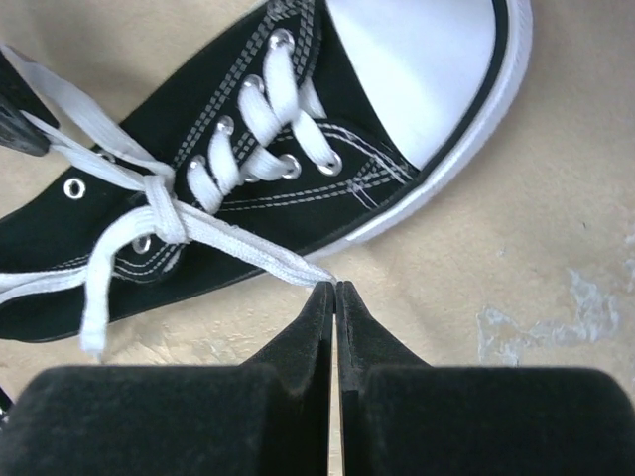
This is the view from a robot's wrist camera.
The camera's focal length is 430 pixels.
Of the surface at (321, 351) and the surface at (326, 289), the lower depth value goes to the surface at (321, 351).
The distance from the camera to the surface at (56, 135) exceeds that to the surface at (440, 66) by 4 cm.
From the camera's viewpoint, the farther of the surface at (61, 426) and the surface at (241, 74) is the surface at (241, 74).
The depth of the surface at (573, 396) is 3 cm.
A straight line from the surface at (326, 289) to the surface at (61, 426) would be 10 cm long.
